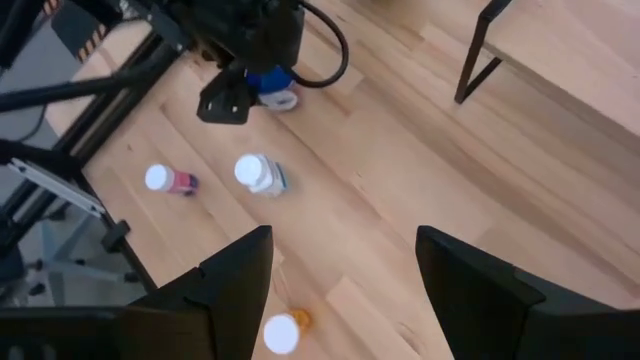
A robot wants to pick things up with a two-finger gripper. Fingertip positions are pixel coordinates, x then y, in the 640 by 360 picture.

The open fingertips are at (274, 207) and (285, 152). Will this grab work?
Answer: No

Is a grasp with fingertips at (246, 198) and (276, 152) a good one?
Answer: Yes

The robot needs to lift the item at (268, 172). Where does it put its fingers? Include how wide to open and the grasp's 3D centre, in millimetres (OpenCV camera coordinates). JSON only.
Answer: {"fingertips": [[249, 198], [271, 151]], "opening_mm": 71, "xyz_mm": [-78, -10, 448]}

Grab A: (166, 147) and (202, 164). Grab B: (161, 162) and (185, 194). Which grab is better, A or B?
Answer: B

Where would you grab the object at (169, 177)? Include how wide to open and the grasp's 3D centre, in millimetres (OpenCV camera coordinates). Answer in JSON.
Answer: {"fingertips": [[165, 199], [176, 162]], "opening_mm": 58, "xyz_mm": [-225, -2, 497]}

